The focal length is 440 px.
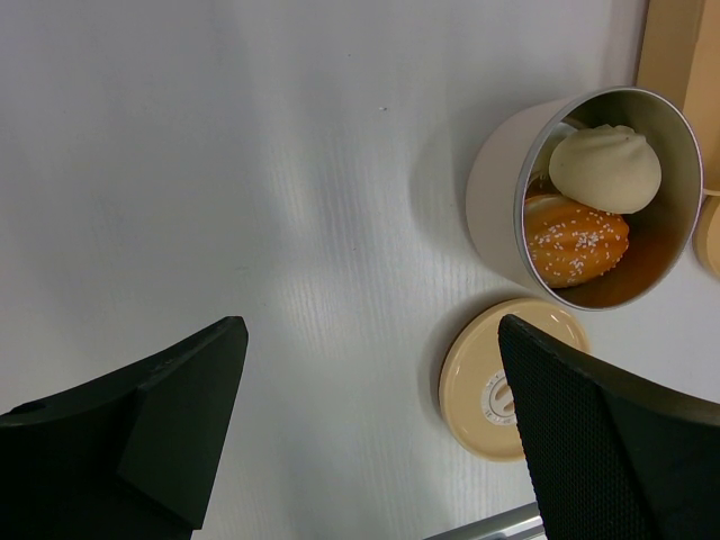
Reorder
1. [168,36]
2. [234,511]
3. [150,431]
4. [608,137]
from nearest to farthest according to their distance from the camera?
[150,431] < [168,36] < [608,137] < [234,511]

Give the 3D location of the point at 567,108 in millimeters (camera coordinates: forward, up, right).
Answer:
(210, 78, 97)

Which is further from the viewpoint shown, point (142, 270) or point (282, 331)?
point (282, 331)

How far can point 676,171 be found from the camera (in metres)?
0.241

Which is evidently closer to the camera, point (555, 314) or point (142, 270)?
point (142, 270)

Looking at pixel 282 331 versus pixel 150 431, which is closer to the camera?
pixel 150 431

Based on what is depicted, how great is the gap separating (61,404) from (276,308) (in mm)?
177

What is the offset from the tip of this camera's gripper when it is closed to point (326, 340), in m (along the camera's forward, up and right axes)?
(0.116, -0.023, -0.024)

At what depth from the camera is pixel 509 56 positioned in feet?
0.846

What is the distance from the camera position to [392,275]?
0.268m

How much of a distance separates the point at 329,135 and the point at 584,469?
20.1cm

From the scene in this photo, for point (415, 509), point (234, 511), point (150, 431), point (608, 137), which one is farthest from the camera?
point (415, 509)

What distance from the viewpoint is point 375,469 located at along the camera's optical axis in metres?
0.295

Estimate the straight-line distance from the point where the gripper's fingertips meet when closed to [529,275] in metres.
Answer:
0.111

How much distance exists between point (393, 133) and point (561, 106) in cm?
8.8

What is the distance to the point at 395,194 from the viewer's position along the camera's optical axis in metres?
0.257

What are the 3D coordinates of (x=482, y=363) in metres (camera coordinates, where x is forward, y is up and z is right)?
(0.287, -0.061, 0.076)

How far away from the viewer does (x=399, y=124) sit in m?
0.249

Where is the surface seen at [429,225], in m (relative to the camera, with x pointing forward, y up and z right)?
(0.267, 0.027, 0.038)

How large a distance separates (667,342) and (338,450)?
0.269m

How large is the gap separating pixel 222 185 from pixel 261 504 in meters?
0.200

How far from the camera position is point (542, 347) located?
11.2cm

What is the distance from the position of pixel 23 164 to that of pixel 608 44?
1.099 feet

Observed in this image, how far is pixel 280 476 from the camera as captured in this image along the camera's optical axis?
277 mm

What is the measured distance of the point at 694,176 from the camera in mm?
235

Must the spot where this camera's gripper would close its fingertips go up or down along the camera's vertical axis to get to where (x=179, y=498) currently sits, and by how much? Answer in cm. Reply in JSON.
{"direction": "down", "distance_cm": 3.4}

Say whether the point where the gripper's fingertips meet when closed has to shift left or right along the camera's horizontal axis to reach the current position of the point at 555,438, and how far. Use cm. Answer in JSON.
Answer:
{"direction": "right", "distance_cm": 4.4}
